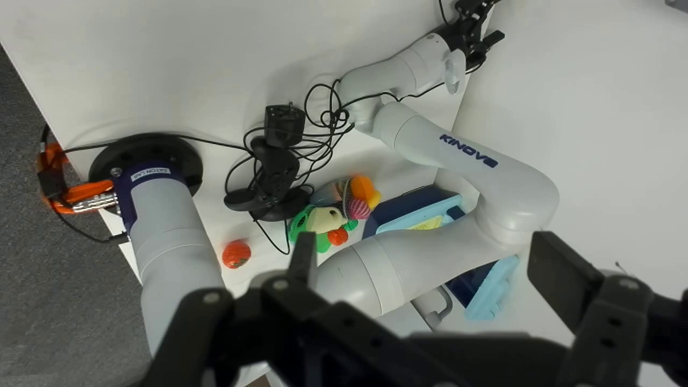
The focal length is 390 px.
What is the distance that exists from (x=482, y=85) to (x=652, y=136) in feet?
1.182

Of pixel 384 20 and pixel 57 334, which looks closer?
pixel 384 20

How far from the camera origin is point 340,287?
490 millimetres

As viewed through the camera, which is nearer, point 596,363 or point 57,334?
point 596,363

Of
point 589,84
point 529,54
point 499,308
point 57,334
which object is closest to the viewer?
point 589,84

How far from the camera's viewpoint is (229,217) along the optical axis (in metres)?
0.808

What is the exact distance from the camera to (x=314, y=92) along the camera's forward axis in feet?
2.275

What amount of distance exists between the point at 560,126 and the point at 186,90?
2.271 ft

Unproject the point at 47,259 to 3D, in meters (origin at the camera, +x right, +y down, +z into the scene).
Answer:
(-1.217, 0.267, 1.612)

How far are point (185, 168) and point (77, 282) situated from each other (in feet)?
5.096

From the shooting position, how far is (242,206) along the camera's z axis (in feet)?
2.451

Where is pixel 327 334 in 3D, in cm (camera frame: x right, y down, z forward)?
(-0.4, 3.1, 8.8)

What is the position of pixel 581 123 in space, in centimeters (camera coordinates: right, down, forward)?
(44.6, -13.3, 74.5)

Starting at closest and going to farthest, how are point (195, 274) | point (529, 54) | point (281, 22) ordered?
point (195, 274)
point (281, 22)
point (529, 54)

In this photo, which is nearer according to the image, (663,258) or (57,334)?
(663,258)

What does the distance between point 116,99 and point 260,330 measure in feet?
1.708

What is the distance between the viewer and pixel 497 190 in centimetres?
51.6

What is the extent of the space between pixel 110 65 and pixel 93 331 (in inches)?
82.17

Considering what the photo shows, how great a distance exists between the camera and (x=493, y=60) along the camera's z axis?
0.865 m

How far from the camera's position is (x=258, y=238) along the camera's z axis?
90.6 centimetres

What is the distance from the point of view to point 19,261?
5.080ft

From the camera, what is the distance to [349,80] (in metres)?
0.681

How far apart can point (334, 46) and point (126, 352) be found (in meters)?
2.478
